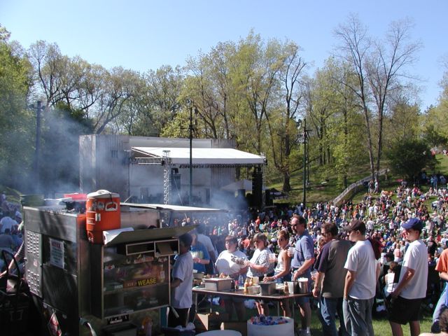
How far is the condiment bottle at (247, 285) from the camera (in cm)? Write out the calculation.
Opposite edges: (247, 277), (246, 293)
Real size ≈ 18.9 cm
Size in the image = √((247 − 246)² + (293 − 277)²) = 16 px
Focal length ≈ 460 px
Depth = focal length × real size ÷ size in the image = 460 × 18.9 ÷ 16 = 543.4 cm
